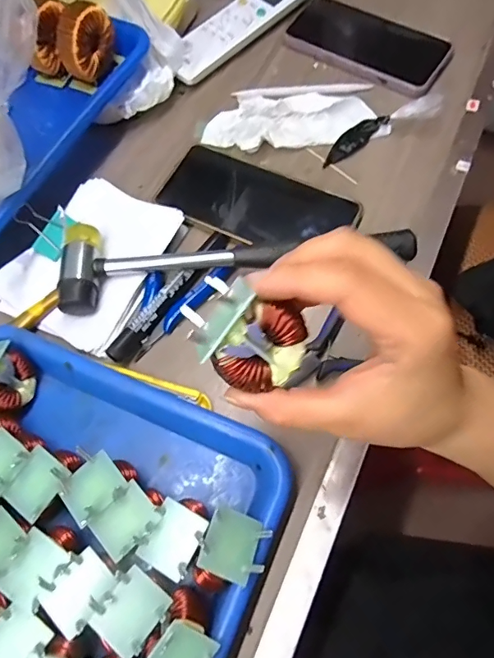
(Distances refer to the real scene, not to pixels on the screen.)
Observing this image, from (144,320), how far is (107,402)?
0.065 meters

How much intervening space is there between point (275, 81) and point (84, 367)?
1.101 feet

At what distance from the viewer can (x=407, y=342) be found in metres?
0.177

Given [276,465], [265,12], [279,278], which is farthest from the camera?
[265,12]

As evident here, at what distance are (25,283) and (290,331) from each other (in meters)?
0.258

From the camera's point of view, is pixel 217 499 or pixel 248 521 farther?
pixel 217 499

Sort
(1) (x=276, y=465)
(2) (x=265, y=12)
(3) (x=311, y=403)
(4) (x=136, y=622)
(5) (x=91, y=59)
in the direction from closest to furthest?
(3) (x=311, y=403) → (4) (x=136, y=622) → (1) (x=276, y=465) → (5) (x=91, y=59) → (2) (x=265, y=12)

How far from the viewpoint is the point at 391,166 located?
41.2 cm

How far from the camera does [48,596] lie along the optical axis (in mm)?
246

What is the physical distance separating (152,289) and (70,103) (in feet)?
0.649

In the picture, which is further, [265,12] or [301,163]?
[265,12]

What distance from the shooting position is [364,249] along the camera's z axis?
0.187 m

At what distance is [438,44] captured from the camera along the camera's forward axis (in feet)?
1.507

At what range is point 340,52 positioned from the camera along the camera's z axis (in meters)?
0.469

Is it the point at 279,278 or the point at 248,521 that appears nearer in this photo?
the point at 279,278

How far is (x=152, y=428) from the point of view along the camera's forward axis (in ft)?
1.051

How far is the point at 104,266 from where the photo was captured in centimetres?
34.9

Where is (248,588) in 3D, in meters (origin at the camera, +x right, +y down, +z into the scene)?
(0.001, 0.150, 0.266)

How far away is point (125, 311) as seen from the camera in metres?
0.355

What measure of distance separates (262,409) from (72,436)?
179mm

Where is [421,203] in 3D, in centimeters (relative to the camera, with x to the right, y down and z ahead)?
(14.9, -10.7, 39.9)

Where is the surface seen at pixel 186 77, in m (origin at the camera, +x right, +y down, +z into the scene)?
(-0.058, -0.242, 0.443)

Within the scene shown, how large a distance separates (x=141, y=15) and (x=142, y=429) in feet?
1.187
